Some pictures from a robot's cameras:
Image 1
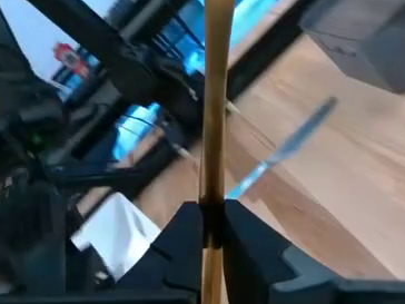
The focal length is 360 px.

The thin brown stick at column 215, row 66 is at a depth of 0.09 meters.
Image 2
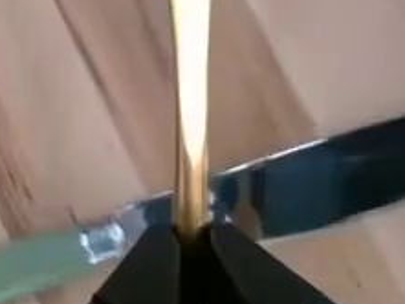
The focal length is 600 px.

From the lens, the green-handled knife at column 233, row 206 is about 0.14 meters away.
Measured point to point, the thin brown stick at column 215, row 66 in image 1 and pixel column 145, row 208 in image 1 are 0.51 meters apart.
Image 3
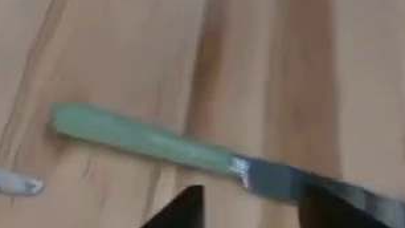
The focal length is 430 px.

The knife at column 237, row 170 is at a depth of 0.22 meters.
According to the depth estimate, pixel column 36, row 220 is 0.21 meters from the camera.
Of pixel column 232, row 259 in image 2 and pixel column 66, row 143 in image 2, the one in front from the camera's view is pixel column 232, row 259 in image 2.
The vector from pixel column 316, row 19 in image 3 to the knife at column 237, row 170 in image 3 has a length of 0.13 meters.
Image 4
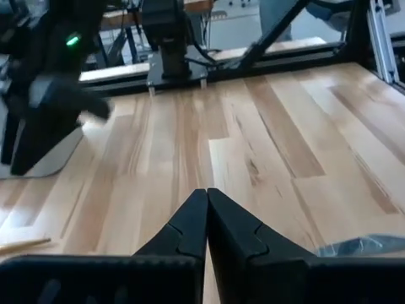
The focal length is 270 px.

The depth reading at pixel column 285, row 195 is 0.31 meters.
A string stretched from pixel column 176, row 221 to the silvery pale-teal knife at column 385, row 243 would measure 0.26 meters.
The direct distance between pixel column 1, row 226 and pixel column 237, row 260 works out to 0.36 meters.
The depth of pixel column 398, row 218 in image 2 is 0.14 meters.
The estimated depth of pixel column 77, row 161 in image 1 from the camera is 0.97 meters.
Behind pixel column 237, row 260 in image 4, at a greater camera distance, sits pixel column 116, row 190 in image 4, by 0.28 meters.
